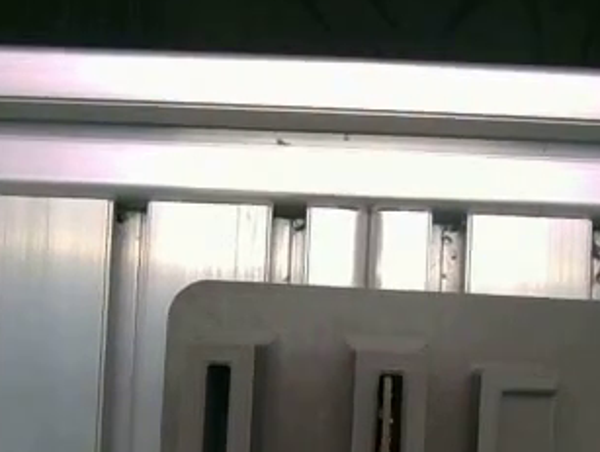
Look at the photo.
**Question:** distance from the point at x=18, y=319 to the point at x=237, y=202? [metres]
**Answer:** 0.062 metres

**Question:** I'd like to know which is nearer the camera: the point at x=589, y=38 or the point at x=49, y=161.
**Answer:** The point at x=49, y=161

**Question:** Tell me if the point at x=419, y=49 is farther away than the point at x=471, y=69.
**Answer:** Yep

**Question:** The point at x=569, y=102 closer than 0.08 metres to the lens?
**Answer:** Nope

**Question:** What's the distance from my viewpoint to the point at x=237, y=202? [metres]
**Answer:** 0.197 metres

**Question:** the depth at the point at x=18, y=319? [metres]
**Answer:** 0.194 metres

